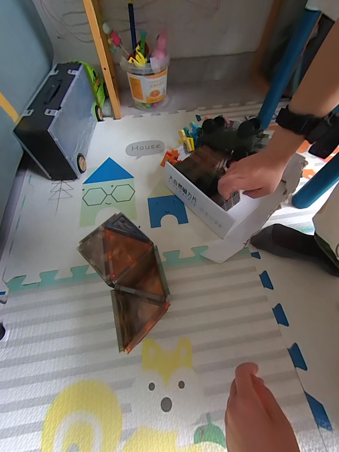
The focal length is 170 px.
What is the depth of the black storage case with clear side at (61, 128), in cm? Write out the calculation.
Edge pixels: (58, 64), (57, 181)
Actual span ~ 35.8 cm
Span in the image = sqrt((58 - 57)**2 + (181 - 64)**2) = 117 px
Depth = focal length * actual span / span in the image = 170 * 35.8 / 117 = 52.0 cm
